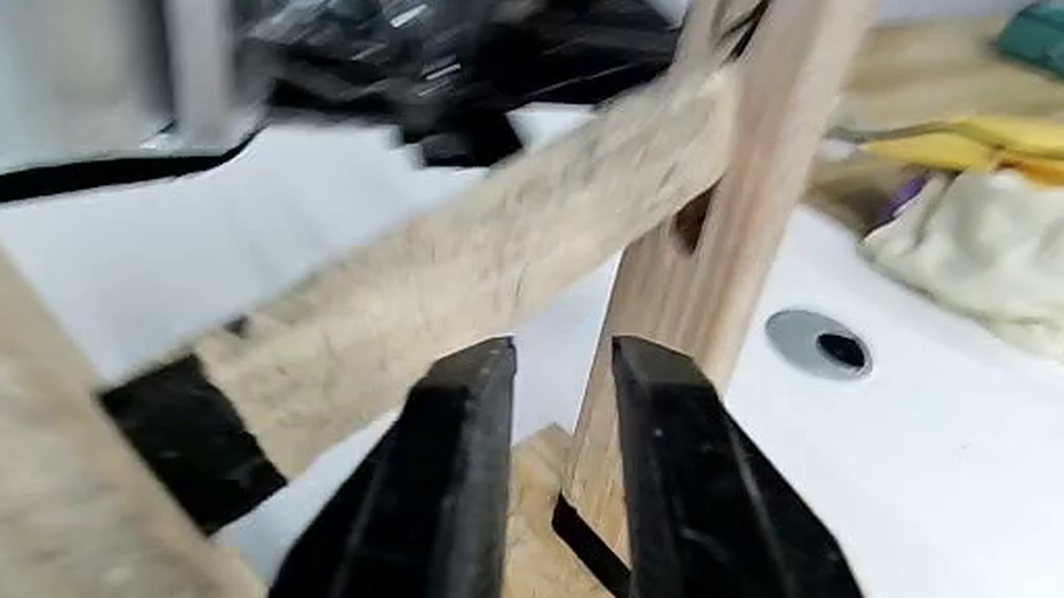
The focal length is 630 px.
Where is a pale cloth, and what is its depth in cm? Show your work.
Position in the image: (1054, 265)
Edges: (1027, 349), (1041, 188)
Size in pixels = √((1041 - 1027)² + (349 - 188)²) = 162 px
Real size ≈ 9.7 cm
Distance from the camera = focal length · real size / size in pixels = 630 · 9.7 / 162 = 37.7 cm
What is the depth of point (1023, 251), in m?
0.365
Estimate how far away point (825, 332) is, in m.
0.371
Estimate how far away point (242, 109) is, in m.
0.136
